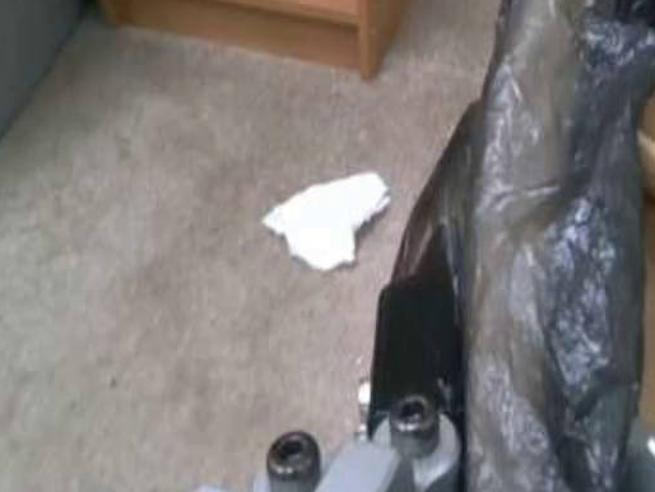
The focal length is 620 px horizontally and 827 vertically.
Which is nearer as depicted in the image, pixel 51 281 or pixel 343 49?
pixel 51 281

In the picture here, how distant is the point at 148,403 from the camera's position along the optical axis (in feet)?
1.798

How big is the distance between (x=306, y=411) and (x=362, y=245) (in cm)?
15.8

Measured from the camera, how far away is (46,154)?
0.749m

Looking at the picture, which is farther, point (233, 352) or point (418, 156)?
point (418, 156)

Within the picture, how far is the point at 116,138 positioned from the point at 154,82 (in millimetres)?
92

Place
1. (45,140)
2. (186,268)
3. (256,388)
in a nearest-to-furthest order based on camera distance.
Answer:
(256,388)
(186,268)
(45,140)

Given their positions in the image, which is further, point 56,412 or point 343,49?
point 343,49

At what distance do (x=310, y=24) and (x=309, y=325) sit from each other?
1.185ft

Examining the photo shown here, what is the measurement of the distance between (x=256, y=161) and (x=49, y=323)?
242 mm

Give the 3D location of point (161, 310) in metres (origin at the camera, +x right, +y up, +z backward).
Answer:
(-0.151, -0.045, -0.607)

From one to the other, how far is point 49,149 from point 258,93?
0.239 m

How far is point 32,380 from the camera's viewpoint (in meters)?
0.572

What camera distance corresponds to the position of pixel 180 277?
2.064 ft

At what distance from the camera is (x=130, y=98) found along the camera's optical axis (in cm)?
80.5

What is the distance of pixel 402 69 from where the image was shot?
2.676 feet

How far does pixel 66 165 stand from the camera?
73.8 cm

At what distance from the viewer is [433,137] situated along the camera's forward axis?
73.2 cm

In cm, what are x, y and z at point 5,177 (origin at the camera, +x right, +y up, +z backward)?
(-34.5, 5.5, -73.1)

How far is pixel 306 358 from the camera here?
1.837ft

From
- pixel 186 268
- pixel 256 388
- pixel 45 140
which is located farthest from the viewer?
pixel 45 140

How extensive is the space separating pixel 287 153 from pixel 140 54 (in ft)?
0.868

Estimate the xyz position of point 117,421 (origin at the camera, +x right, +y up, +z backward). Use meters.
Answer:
(-0.169, -0.108, -0.541)
